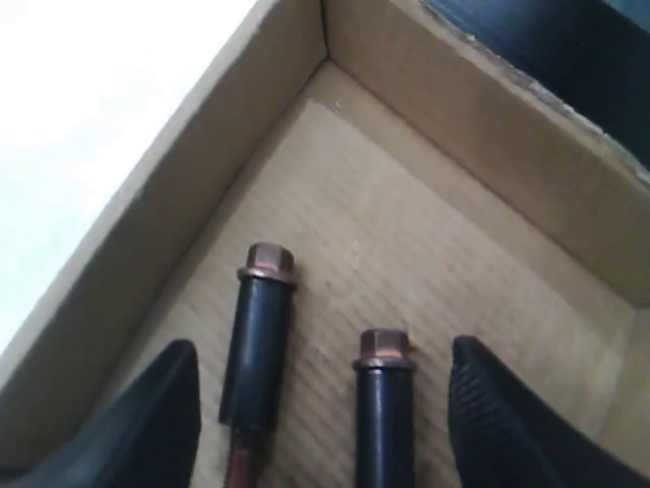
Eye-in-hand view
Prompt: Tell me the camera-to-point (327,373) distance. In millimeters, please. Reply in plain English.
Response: Estimated at 152 millimetres.

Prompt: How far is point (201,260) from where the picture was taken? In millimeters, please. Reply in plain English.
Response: 161 millimetres or so.

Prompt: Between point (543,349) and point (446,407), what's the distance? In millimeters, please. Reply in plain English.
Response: I get 35 millimetres.

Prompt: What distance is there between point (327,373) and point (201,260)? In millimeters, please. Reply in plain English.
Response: The distance is about 53 millimetres.

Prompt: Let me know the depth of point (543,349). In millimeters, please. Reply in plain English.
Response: Point (543,349) sits about 155 millimetres away.

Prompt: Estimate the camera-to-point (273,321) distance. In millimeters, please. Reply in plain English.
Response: It's 143 millimetres away.

